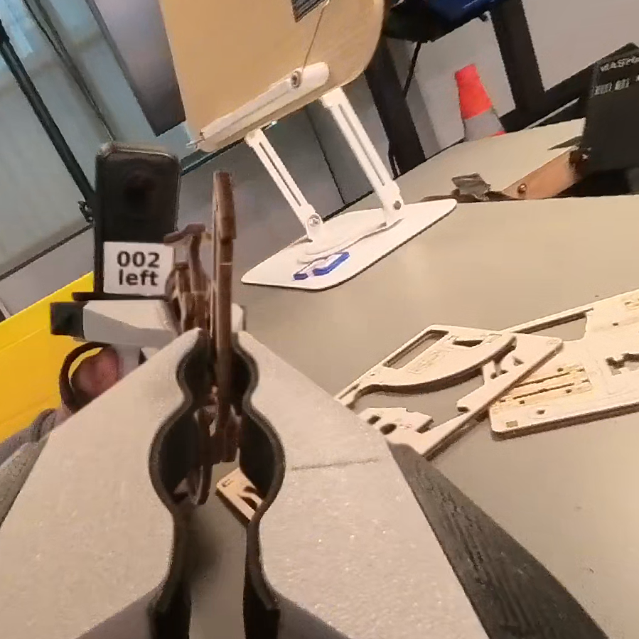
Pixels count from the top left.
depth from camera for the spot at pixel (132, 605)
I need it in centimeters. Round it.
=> 6 centimeters.
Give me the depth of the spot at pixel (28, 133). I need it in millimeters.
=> 2583 millimeters.
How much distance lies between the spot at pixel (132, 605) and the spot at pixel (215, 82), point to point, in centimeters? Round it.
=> 65 centimeters.
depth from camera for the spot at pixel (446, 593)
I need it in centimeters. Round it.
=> 7 centimeters.
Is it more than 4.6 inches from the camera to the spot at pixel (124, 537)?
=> No.
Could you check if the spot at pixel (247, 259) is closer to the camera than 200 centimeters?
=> No.
